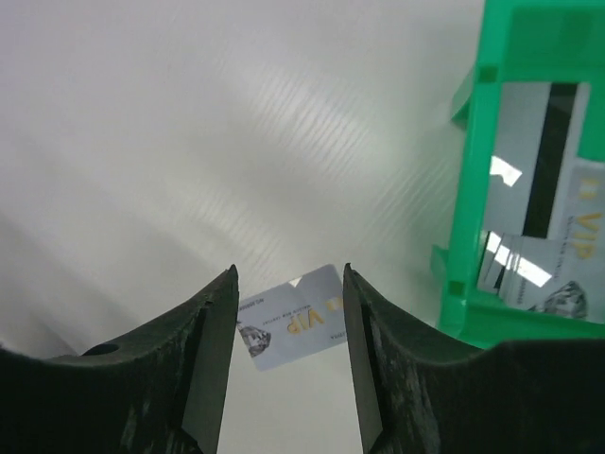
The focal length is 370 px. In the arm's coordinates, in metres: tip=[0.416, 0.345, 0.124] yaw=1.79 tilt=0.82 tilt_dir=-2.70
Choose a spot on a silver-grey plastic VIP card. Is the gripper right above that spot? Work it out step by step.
Silver-grey plastic VIP card: at (293, 321)
Spot straight below the gripper: (331, 246)
Error right in the image ≈ -0.028 m
Error up in the image ≈ -0.054 m
Image right, in the arm's axes = (cos(yaw), sin(yaw)) = (cos(1.79), sin(1.79)) = (-0.217, 0.976)
Image up, in the arm's axes = (-sin(yaw), cos(yaw)) = (-0.976, -0.217)
Move = error right × image right + error up × image up = -0.028 × (-0.217, 0.976) + (-0.054) × (-0.976, -0.217) = (0.059, -0.016) m
New position = tip + move = (0.416, 0.345) + (0.059, -0.016) = (0.475, 0.329) m
Distance to move = √(0.059² + (-0.016)²) = 0.061 m
Lined up (within 0.02 m)? 0.061 ≥ 0.02, so no
